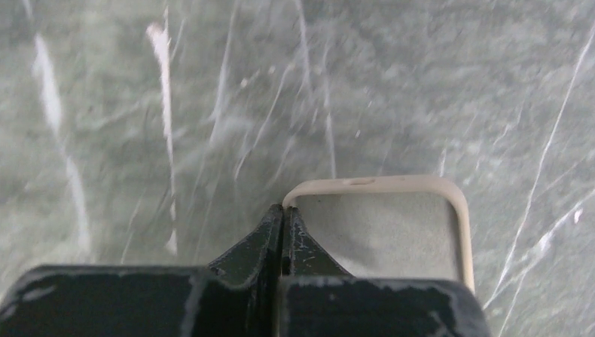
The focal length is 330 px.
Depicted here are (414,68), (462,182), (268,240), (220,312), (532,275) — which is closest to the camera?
(220,312)

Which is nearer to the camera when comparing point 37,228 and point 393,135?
point 37,228

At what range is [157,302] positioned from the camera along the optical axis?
3.2 centimetres

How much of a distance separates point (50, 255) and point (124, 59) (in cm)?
8.3

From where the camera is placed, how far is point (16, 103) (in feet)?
0.38

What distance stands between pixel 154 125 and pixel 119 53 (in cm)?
2.9

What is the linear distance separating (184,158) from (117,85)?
0.04 meters

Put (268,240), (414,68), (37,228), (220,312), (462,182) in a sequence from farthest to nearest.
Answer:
(462,182), (414,68), (37,228), (268,240), (220,312)

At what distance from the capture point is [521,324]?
0.22 metres

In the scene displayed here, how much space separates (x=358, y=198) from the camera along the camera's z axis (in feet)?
0.53

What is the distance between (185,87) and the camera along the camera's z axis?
13.1 cm

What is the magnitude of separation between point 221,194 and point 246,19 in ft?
0.24

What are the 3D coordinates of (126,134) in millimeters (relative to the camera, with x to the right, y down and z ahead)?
(-67, -13, 128)

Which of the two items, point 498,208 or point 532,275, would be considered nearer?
point 498,208

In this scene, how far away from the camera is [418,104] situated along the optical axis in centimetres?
16.4

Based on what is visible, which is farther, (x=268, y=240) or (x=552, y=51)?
(x=552, y=51)

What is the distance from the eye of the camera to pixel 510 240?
8.01 inches

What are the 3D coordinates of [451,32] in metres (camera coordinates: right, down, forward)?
(0.077, -0.068, 0.163)

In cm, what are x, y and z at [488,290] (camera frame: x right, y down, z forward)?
(12.3, 7.9, 20.6)

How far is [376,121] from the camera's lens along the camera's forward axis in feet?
0.52

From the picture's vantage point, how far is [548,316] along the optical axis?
231 mm

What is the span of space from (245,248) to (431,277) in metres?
0.13

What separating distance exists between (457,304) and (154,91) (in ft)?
0.42
